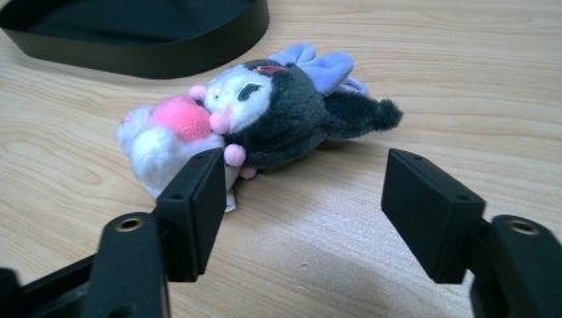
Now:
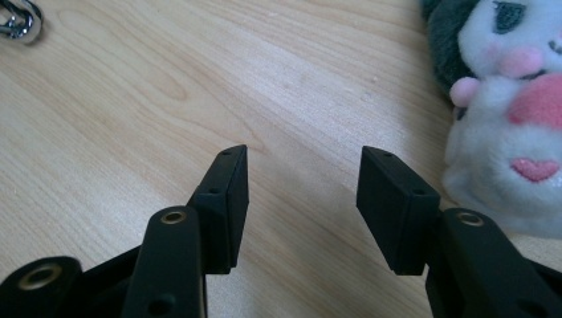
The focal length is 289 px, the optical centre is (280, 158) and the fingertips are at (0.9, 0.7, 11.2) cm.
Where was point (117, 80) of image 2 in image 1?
[44, 181]
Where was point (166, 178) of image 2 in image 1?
[76, 246]
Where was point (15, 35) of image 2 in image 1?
out of view
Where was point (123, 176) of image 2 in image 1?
[38, 254]
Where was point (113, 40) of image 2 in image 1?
[46, 154]
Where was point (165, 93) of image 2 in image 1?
[83, 182]
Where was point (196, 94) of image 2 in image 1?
[108, 178]
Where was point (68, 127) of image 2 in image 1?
out of view
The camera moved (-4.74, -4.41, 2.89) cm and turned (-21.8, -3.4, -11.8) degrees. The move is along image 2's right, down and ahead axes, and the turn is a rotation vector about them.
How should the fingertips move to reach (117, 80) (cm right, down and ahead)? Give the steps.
Match in image 1: (44, 181)
Lens distortion: small
With the camera's turn undone = (44, 181) rotated by (21.8, 3.4, 11.8) degrees = (67, 21)
Parallax in y = 21 - 80 = -59 px
Pixels from centre = 21 - 158 = -137 px
Depth = (focal length * move down - pixels from centre * move ahead) / parallax = (289 * (-4.41) - (-137) * 2.89) / (-59) = (-1274.49 - (-395.93)) / (-59) = -878.56 / (-59) = 14.9 cm
Right of the camera = (x - centre x) * depth / focal length = (117 - 280) * 14.9 / 289 = -8.4 cm
Down from the camera = (y - centre y) * depth / focal length = (80 - 158) * 14.9 / 289 = -4.0 cm
From the fingertips = (right, down, depth) - fingertips = (-8.4, -4.0, 14.9) - (0.9, 0.7, 11.2) = (-9.3, -4.7, 3.7) cm
Would closing now pinch that exact spot? no
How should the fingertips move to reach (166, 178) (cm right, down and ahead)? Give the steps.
Match in image 1: (76, 246)
Lens distortion: small
With the camera's turn undone = (76, 246) rotated by (21.8, 3.4, 11.8) degrees = (102, 94)
Parallax in y = 94 - 178 = -84 px
Pixels from centre = 94 - 158 = -64 px
Depth = (focal length * move down - pixels from centre * move ahead) / parallax = (289 * (-4.41) - (-64) * 2.89) / (-84) = (-1274.49 - (-184.96)) / (-84) = -1089.53 / (-84) = 13.0 cm
Right of the camera = (x - centre x) * depth / focal length = (166 - 280) * 13.0 / 289 = -5.1 cm
Down from the camera = (y - centre y) * depth / focal length = (178 - 158) * 13.0 / 289 = 0.9 cm
From the fingertips = (right, down, depth) - fingertips = (-5.1, 0.9, 13.0) - (0.9, 0.7, 11.2) = (-6.0, 0.2, 1.8) cm
Would closing now pinch that exact spot? no
